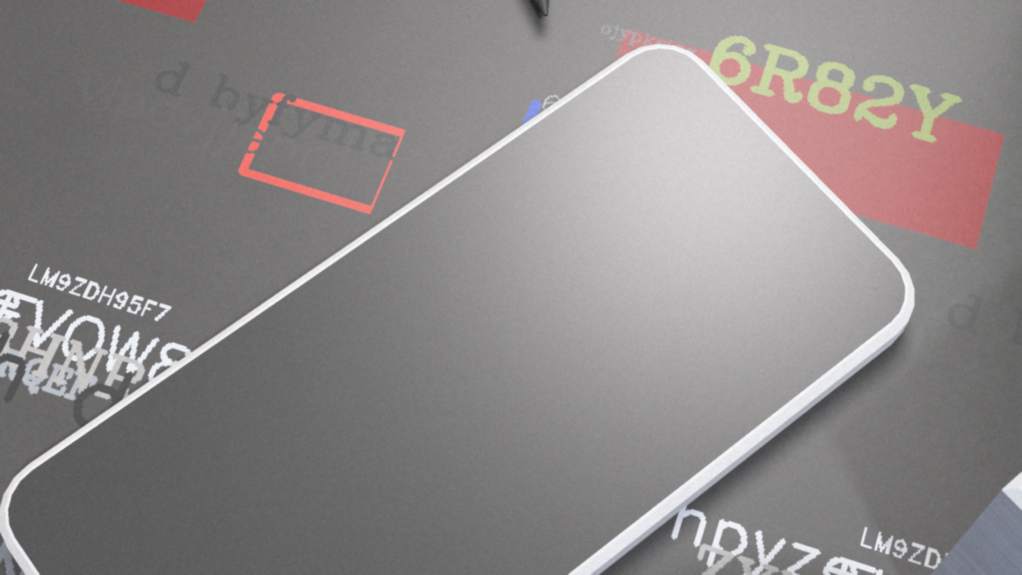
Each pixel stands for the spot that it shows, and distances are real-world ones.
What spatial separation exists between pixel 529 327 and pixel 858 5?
0.333ft

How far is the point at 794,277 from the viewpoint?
30.3cm

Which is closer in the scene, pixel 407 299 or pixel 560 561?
pixel 560 561

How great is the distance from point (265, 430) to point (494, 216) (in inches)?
2.30

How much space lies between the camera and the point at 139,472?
0.289 meters

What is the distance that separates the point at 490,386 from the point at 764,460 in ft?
0.168

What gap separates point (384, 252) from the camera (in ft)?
1.004

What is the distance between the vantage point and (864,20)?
1.104 ft

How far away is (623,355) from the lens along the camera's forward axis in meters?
0.297

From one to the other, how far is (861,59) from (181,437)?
153mm

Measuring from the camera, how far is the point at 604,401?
0.293m

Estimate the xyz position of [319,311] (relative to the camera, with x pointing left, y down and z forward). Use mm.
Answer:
(35, 4, 301)

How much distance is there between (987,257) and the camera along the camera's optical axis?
314 millimetres

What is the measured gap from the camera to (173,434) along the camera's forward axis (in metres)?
0.291

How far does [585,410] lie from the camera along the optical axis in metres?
0.293

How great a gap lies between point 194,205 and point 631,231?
0.085m

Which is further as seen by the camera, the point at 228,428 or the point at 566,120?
the point at 566,120

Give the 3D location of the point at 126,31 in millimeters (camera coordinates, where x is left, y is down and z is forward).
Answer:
(78, -52, 337)

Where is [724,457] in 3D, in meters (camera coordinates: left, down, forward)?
(-0.037, 0.030, 0.289)
